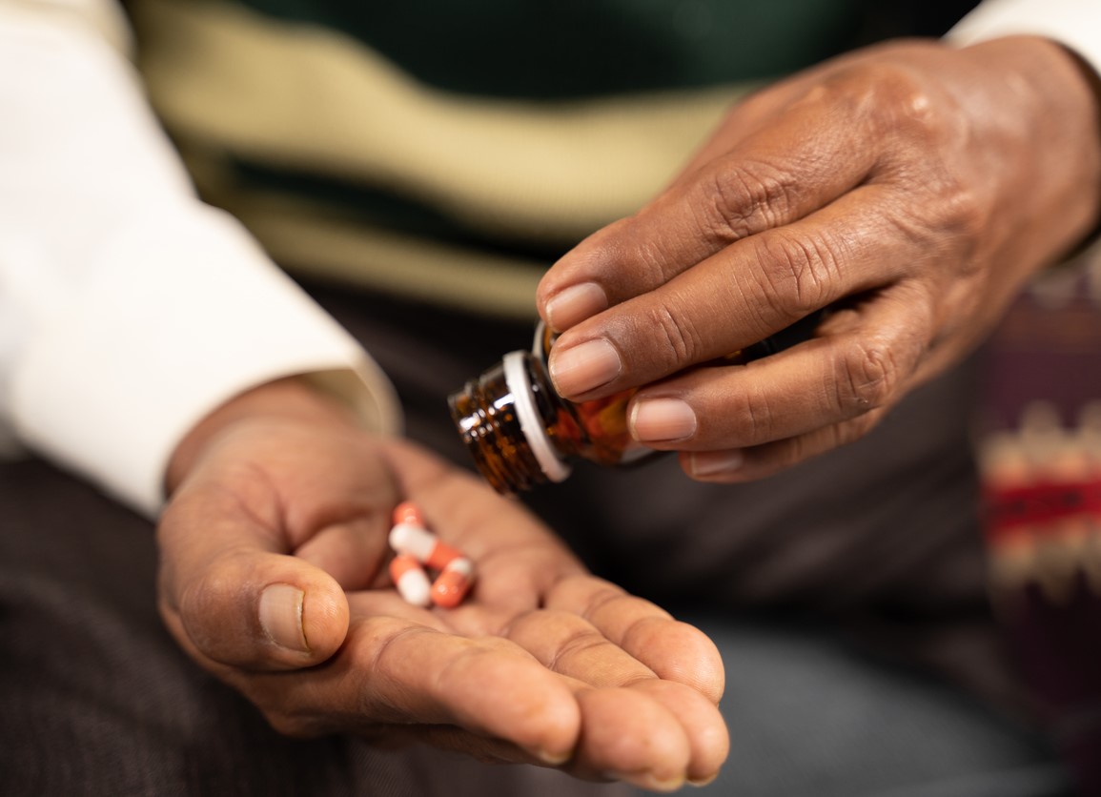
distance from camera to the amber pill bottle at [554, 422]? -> About 10.2 inches.
